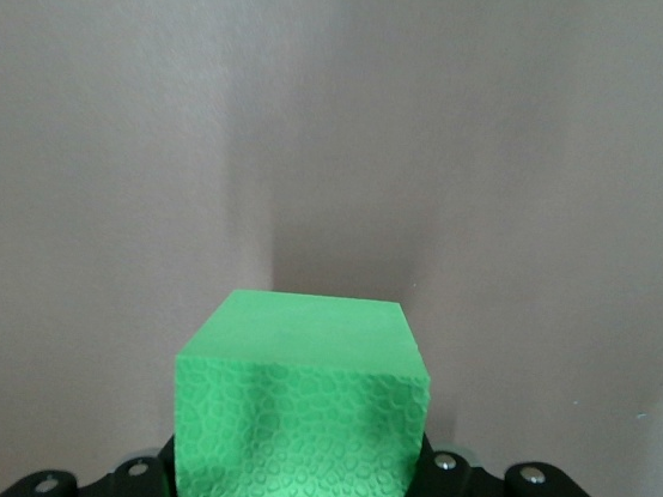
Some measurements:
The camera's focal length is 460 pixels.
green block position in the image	[297, 419]
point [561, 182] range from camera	21.2 centimeters
